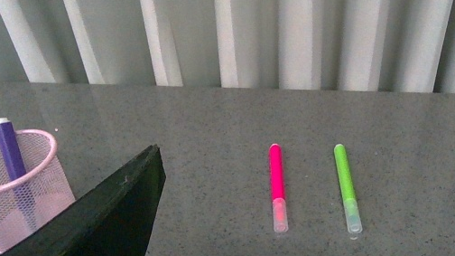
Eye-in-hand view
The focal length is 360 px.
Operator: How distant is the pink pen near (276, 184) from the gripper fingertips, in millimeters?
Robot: About 350 mm.
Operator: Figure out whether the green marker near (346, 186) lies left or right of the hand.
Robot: Looks like right.
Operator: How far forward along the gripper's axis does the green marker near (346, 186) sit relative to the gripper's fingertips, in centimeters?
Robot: 23.2 cm or so.
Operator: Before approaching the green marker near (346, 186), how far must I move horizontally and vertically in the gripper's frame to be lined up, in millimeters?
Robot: You'd move 77 mm to the right and 260 mm down.
